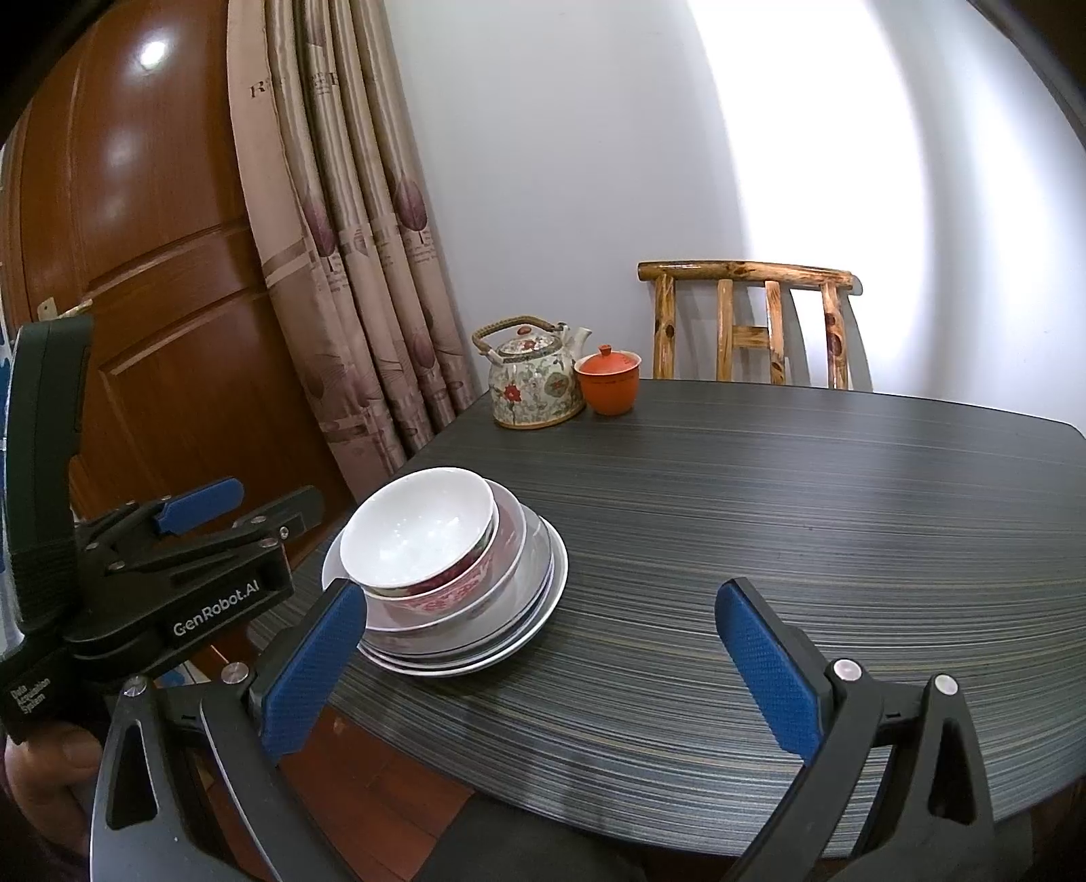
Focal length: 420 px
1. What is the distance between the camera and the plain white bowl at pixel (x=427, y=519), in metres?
0.29 m
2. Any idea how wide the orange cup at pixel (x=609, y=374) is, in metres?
0.08 m
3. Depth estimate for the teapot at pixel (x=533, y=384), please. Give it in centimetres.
53 cm
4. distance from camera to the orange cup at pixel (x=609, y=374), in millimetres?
505 mm
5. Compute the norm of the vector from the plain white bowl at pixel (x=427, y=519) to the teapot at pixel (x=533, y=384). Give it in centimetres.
29 cm
